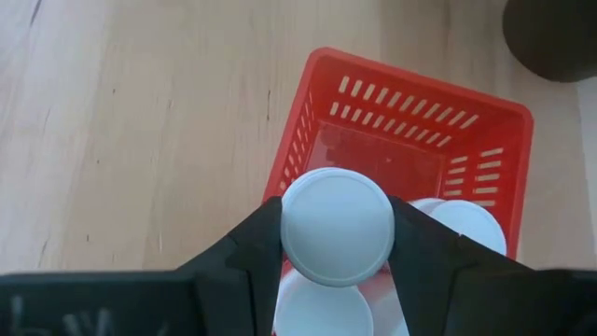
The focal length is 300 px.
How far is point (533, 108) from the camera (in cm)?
20.6
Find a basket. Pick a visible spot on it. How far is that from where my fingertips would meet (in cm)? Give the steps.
Where the fingertips would meet: pixel (327, 219), depth ~ 10.9 cm
Basket: pixel (384, 122), depth ~ 18.2 cm
Ahead = object depth - fingertip depth = 18.2 - 10.9 = 7.3 cm
Right of the fingertips ~ 4.2 cm
Down from the fingertips ~ -4.5 cm
Straight-line distance = sqrt(ahead**2 + right**2 + down**2) = sqrt(7.3**2 + 4.2**2 + (-4.5)**2) = 9.5 cm
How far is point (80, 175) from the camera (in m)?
0.184
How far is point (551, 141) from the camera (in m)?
0.202
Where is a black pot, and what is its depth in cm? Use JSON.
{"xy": [550, 26], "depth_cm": 18.3}
